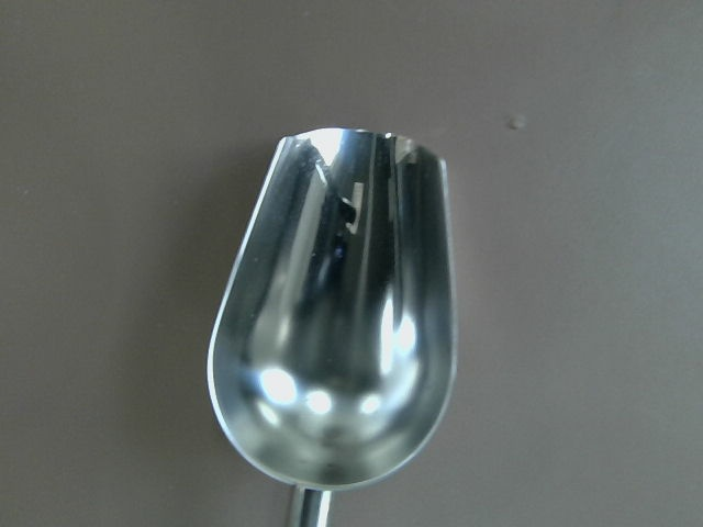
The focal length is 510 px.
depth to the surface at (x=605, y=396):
23 centimetres
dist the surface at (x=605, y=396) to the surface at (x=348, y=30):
20 centimetres
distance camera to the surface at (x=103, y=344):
25 centimetres
